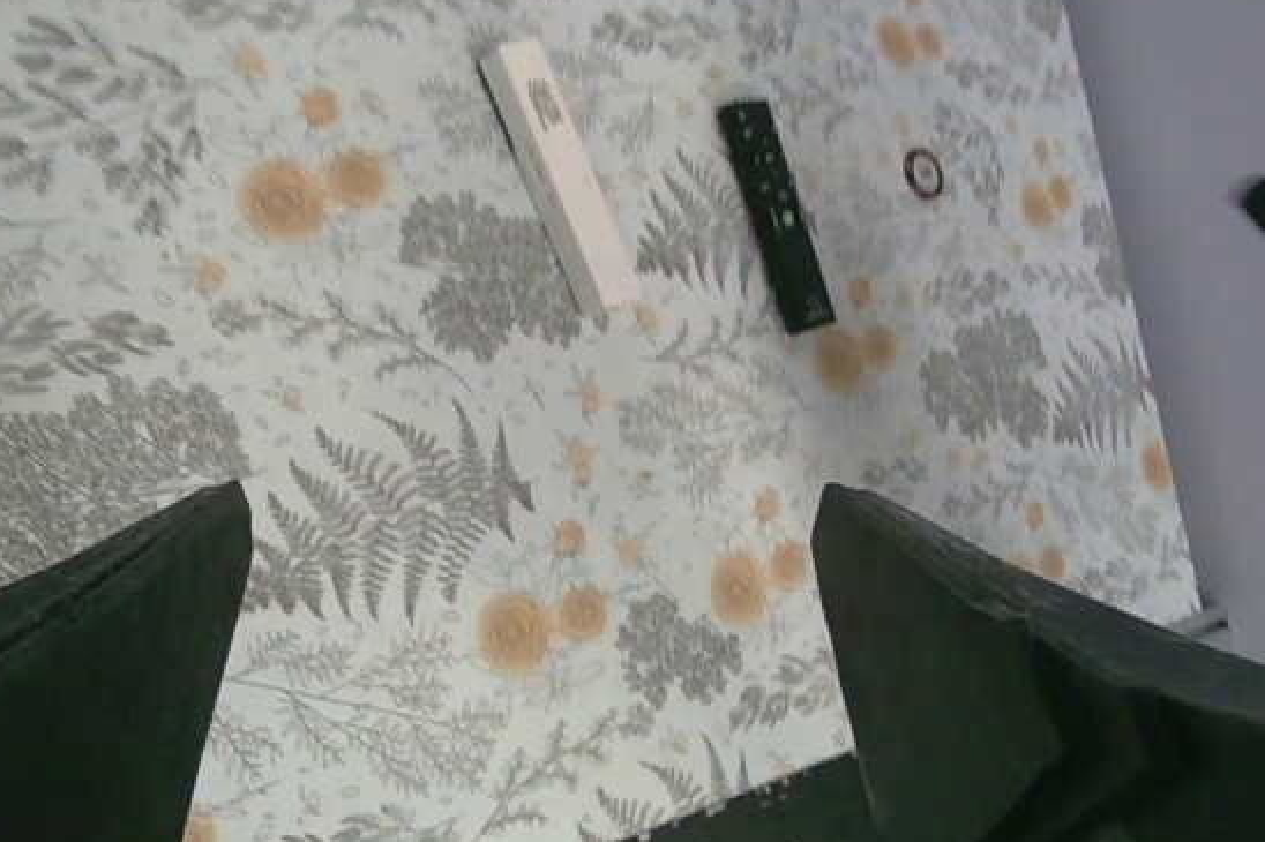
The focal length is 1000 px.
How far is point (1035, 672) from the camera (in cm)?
8.3
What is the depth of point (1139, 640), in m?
0.088
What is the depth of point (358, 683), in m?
0.449
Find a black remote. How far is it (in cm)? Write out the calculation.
Position in the image: (758, 160)
Edge pixels: (741, 103), (812, 327)
Span in the image = sqrt((812 - 741)^2 + (327 - 103)^2) = 235 px
Real span: about 14.9 cm
Depth = focal length * real span / span in the image = 1000 * 14.9 / 235 = 63.4 cm
